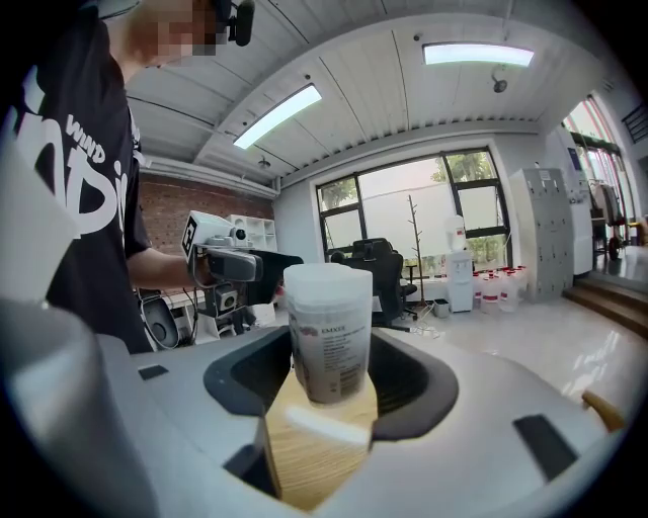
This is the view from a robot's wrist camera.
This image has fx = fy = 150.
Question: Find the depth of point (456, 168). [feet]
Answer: 6.7

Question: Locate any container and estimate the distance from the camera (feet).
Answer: (326, 335), 0.2 ft

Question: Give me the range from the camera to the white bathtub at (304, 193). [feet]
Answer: can't see any white bathtub

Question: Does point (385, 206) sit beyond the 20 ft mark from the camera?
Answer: nope

